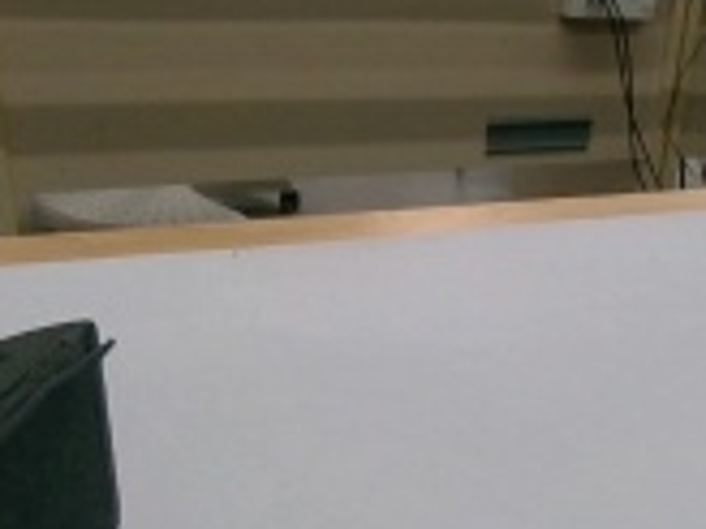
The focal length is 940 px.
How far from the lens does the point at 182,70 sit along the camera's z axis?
1.431 m

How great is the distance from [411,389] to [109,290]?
0.496 ft

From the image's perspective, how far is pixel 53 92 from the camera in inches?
55.05

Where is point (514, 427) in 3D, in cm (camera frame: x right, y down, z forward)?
(5.6, 5.7, 31.9)

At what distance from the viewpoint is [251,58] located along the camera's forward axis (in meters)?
1.451

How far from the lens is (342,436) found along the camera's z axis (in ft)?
1.023

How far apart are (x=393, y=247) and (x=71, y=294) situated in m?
0.156

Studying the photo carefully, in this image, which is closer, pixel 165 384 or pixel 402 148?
pixel 165 384

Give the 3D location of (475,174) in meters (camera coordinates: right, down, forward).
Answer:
(0.219, -0.158, 1.636)

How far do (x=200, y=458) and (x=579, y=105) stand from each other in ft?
4.727

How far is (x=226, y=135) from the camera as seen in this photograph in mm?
1490

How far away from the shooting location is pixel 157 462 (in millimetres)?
297

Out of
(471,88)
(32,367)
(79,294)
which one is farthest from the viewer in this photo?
(471,88)

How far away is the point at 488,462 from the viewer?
0.979ft

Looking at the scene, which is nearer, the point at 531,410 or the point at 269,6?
the point at 531,410

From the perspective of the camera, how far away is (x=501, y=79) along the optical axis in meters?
1.571

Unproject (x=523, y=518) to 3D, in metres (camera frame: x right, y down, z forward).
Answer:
(0.051, 0.075, 0.271)

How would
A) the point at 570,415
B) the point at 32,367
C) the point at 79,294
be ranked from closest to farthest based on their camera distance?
the point at 32,367 → the point at 570,415 → the point at 79,294

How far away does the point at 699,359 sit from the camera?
14.53 inches

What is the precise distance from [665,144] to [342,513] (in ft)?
5.105

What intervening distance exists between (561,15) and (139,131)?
0.707 meters

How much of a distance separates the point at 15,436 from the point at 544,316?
1.134 ft

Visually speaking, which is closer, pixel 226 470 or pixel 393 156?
pixel 226 470
